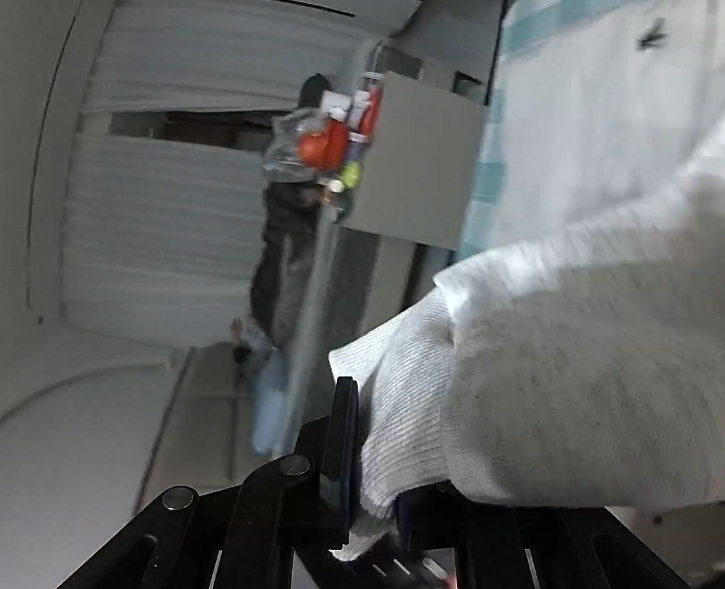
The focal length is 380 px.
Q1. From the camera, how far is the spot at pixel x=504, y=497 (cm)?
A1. The spot at pixel x=504, y=497 sits about 6.7 centimeters away.

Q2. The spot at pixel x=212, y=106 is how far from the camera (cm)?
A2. Around 231.9 centimeters.

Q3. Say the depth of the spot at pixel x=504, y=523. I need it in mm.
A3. I'd estimate 62 millimeters.

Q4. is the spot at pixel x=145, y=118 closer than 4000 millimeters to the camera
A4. Yep

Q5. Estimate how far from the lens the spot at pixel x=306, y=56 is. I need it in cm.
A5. 230.8 centimeters, roughly.

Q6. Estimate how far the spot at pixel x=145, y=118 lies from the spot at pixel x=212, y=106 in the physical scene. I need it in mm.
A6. About 534 millimeters.

